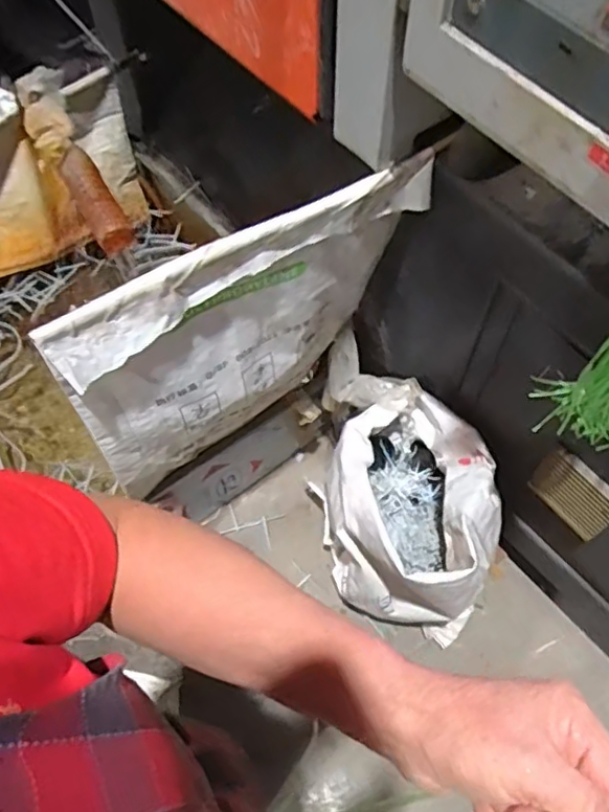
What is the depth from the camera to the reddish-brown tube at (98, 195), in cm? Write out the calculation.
Edges: (64, 154), (124, 250)
Real size parallel to the image plane ≈ 18.8 cm
Size in the image = √((124 - 64)² + (250 - 154)²) = 113 px
Focal length ≈ 620 px
Distance = focal length · real size / size in the image = 620 · 18.8 / 113 = 103.2 cm
